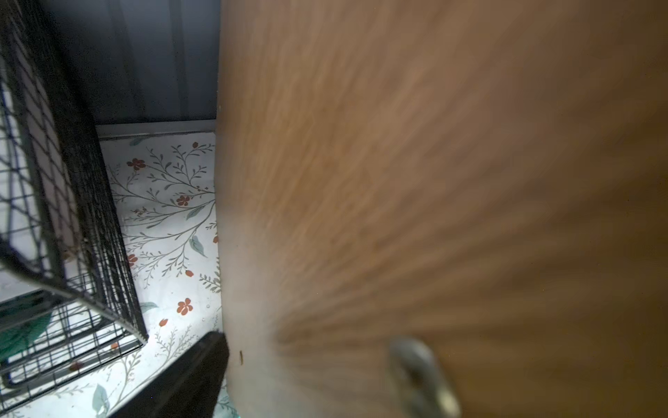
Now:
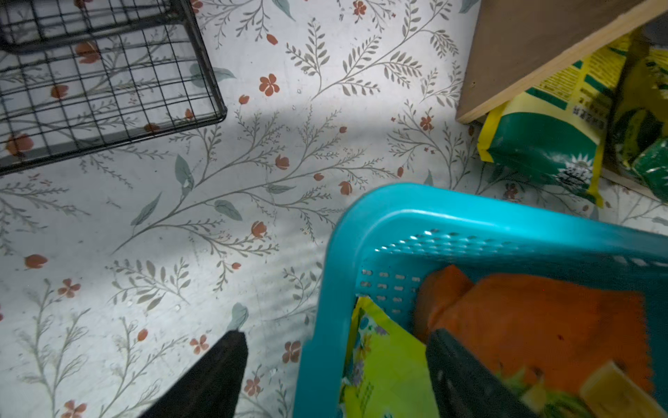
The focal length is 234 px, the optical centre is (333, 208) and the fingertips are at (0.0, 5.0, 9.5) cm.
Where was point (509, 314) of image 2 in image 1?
out of view
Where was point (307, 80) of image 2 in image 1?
[214, 297]
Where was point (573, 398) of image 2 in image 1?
out of view
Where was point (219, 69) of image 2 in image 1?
[145, 303]
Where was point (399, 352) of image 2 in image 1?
out of view
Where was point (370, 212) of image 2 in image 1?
out of view
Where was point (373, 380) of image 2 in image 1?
out of view
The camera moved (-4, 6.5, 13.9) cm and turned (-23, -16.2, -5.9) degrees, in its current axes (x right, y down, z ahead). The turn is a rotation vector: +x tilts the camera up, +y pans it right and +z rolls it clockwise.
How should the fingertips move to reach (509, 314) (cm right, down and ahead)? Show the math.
Same point in image 1: out of view, so can't triangulate
Depth ≈ 12.9 cm
Right of the camera ≈ 9.7 cm
Down from the camera ≈ 5.5 cm
From the fingertips = (right, down, depth) - fingertips = (9.7, 5.5, 12.9) - (0.0, 5.0, 9.5) = (9.7, 0.5, 3.4) cm
Between the fingers? no
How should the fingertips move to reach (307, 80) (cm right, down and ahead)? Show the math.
Same point in image 1: (214, 297)
Lens distortion: small, but non-square pixels can throw off triangulation
Depth ≈ 19.9 cm
Right of the camera ≈ -2.3 cm
Down from the camera ≈ -10.2 cm
From the fingertips = (right, down, depth) - fingertips = (-2.3, -10.2, 19.9) - (0.0, 5.0, 9.5) = (-2.3, -15.2, 10.4) cm
Between the fingers? no
